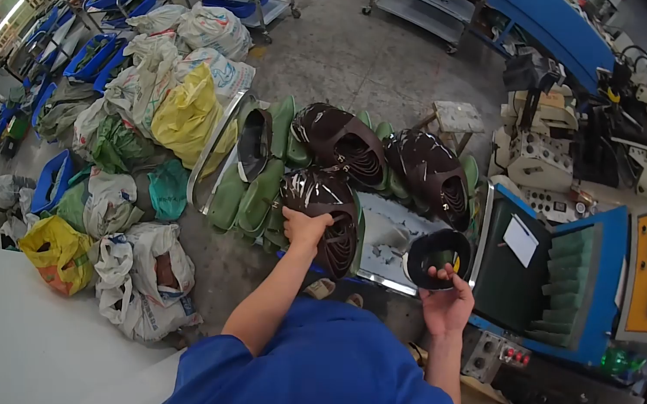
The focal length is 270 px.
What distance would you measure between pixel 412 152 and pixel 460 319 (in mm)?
471

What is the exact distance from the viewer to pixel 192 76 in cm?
119.9

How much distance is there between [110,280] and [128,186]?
754 millimetres

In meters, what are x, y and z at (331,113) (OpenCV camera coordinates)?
(0.025, -0.252, 0.726)

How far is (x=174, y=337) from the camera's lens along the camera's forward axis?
1328mm

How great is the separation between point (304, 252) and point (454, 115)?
4.477 feet

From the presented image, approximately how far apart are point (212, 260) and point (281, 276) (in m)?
1.277

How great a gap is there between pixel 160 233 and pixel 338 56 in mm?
1953

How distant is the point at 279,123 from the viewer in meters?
0.861

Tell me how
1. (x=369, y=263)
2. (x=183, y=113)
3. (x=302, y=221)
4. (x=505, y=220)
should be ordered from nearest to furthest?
(x=302, y=221), (x=369, y=263), (x=505, y=220), (x=183, y=113)

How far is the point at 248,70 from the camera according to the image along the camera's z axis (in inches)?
70.62

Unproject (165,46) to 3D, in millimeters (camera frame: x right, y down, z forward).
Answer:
(-852, -896, 1104)

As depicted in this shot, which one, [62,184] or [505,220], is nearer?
[505,220]

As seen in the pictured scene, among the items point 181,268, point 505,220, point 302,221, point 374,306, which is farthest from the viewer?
point 374,306

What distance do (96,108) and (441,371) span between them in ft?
7.500

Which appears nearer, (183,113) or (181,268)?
(183,113)

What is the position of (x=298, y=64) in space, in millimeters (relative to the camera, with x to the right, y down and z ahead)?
(-192, -1170, 2030)

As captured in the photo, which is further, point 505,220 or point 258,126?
point 505,220

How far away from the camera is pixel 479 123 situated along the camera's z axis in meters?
1.425

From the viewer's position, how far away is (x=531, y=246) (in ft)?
3.132

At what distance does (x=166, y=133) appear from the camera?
1224 millimetres

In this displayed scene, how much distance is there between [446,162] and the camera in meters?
0.715

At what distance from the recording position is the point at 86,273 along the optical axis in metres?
1.159
